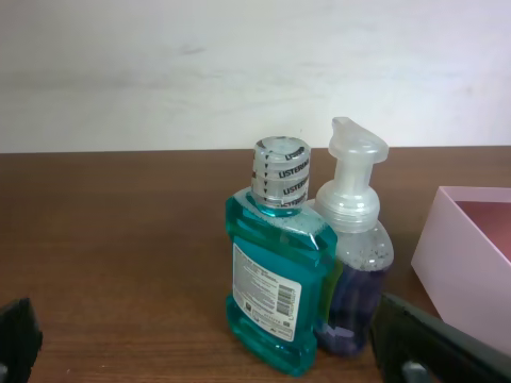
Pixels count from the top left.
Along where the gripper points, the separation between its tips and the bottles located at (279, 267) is 10 cm.
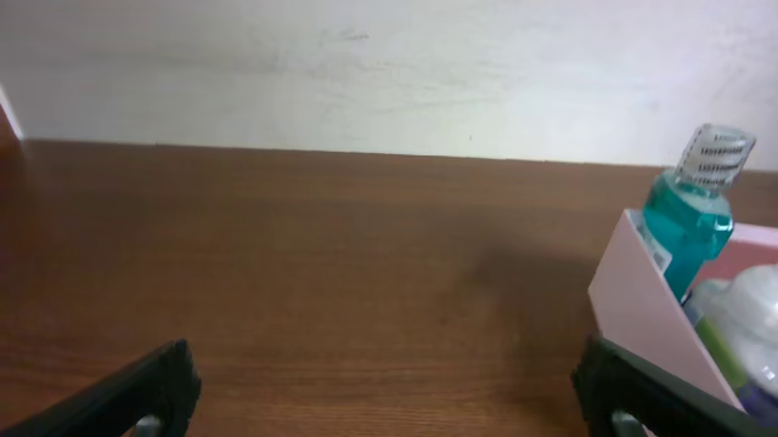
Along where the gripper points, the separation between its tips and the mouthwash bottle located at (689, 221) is 16 cm.
